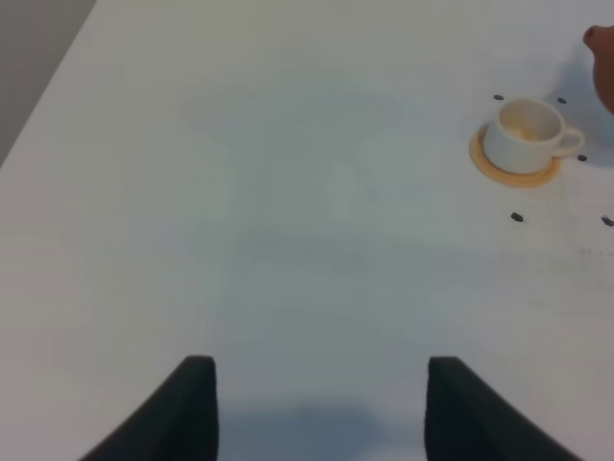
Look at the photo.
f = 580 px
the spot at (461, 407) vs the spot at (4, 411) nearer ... spot at (461, 407)
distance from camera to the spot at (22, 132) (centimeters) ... 47
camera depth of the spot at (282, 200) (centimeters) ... 43
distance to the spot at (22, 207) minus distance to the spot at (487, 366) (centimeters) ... 7
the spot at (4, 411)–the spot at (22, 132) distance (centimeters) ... 24
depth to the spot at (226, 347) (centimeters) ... 35
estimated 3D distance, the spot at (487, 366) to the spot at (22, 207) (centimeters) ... 33
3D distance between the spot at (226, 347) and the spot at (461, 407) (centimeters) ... 27
